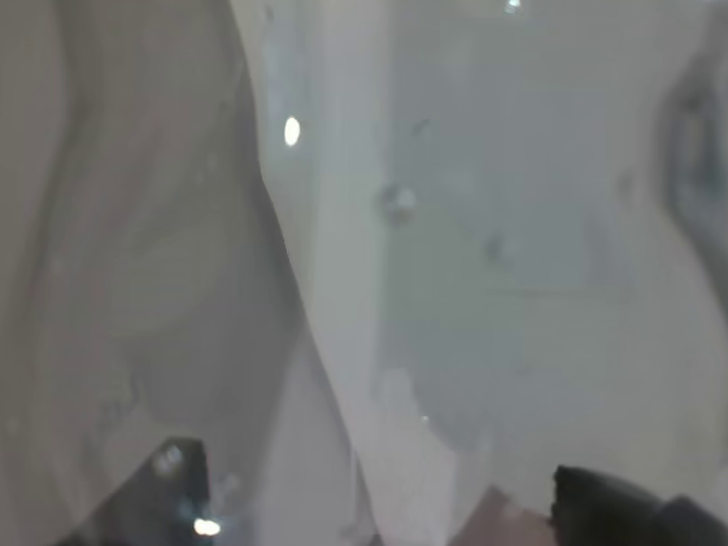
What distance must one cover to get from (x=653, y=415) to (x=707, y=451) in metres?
0.016

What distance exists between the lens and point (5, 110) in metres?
0.359

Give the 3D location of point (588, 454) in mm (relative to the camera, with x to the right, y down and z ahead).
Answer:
(71, 57, 252)

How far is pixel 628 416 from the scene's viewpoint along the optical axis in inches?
9.09

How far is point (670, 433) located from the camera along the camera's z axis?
223mm

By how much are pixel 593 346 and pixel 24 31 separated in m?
0.271

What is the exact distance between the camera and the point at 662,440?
22.7cm

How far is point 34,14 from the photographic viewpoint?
334mm

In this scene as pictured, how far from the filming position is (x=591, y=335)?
22.3 centimetres

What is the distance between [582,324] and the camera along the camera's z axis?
0.733ft

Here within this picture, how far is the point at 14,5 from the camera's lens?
337 mm

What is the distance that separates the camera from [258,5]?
243 mm

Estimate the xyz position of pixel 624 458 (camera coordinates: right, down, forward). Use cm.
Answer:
(7.8, 5.6, 24.1)

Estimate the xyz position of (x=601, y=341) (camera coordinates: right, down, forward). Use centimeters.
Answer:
(6.6, 1.9, 22.2)
